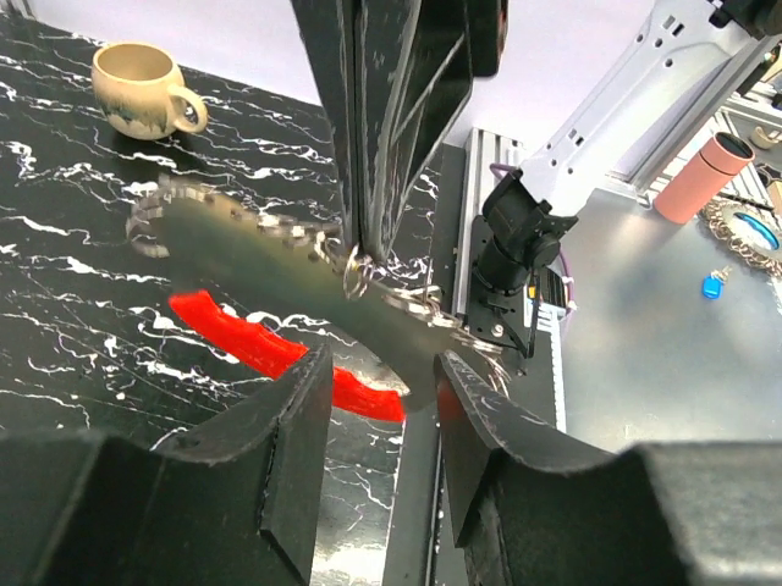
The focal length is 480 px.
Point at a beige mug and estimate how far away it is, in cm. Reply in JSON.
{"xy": [142, 97], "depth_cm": 53.6}
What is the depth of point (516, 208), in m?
0.483
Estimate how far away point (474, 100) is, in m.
0.759
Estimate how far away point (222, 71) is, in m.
0.750
